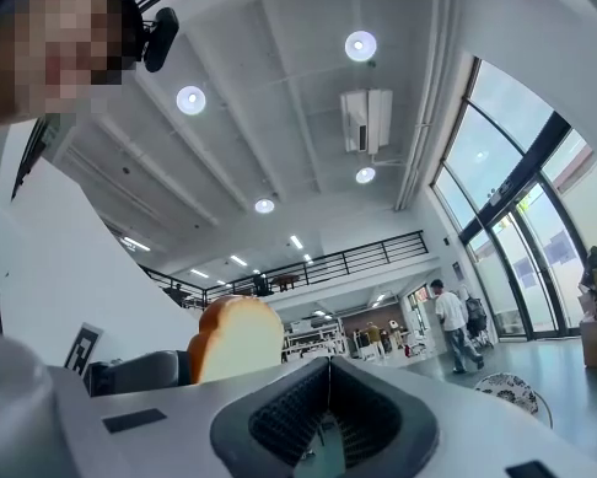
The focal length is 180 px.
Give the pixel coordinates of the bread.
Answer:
(235, 338)

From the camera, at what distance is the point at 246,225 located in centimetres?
697.1

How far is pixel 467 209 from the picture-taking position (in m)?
3.215

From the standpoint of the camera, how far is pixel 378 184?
19.188 ft

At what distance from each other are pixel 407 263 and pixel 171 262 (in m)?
9.043

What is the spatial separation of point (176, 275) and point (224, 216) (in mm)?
3872

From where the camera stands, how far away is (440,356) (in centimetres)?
316.9

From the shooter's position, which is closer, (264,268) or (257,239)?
(257,239)

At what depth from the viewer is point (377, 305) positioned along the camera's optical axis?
6768mm

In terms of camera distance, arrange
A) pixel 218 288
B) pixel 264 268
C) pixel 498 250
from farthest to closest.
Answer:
pixel 264 268, pixel 218 288, pixel 498 250

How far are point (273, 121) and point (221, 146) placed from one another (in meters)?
1.579

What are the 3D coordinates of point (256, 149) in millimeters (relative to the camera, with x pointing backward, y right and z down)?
(-4854, -1165, -2402)

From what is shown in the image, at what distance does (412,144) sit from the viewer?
366.1 centimetres

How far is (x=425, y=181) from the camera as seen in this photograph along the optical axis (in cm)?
435.4

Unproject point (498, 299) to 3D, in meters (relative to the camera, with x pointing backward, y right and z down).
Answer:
(-2.402, 4.145, 1.135)

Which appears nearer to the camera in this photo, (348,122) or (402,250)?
(348,122)

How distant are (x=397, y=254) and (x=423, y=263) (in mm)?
808

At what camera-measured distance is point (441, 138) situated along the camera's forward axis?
3170mm
